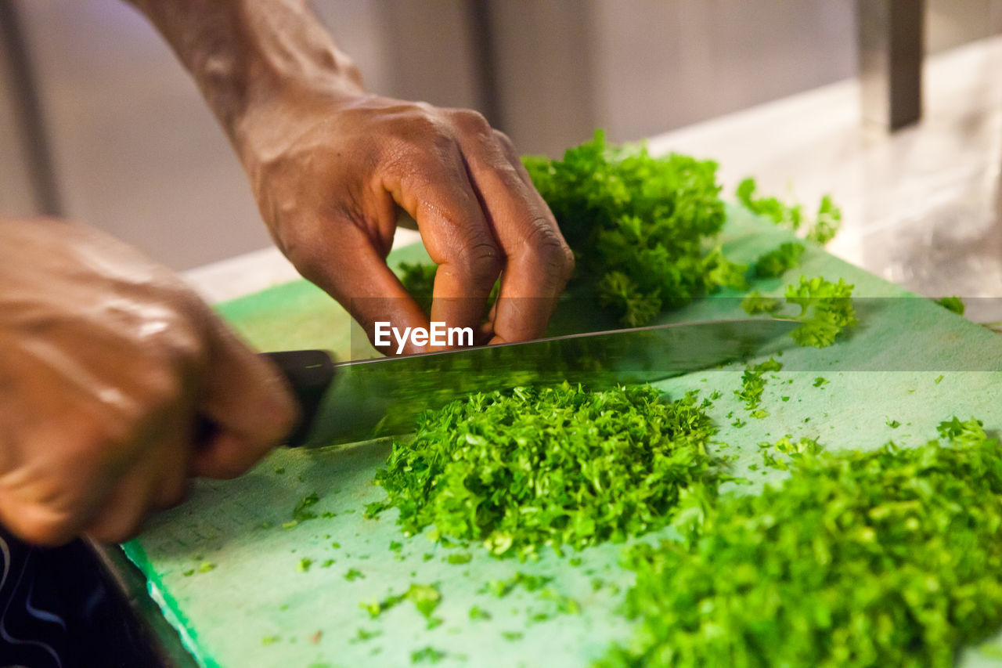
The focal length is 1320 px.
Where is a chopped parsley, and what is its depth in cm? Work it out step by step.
Location: (550, 467)
Opposite edges: (382, 485), (707, 449)
Apparent size = √((707 - 382)² + (485 - 449)²) = 327 px
True size ≈ 12.6 cm
Distance = focal length × true size / apparent size = 1320 × 12.6 / 327 = 50.9 cm
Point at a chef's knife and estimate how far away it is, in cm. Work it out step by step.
Location: (502, 367)
Opposite edges: (301, 403), (794, 327)
Apparent size = √((794 - 301)² + (403 - 327)²) = 499 px
True size ≈ 21.3 cm
Distance = focal length × true size / apparent size = 1320 × 21.3 / 499 = 56.3 cm
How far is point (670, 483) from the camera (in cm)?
50.6
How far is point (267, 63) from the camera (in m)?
0.689
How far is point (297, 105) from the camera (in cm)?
66.1
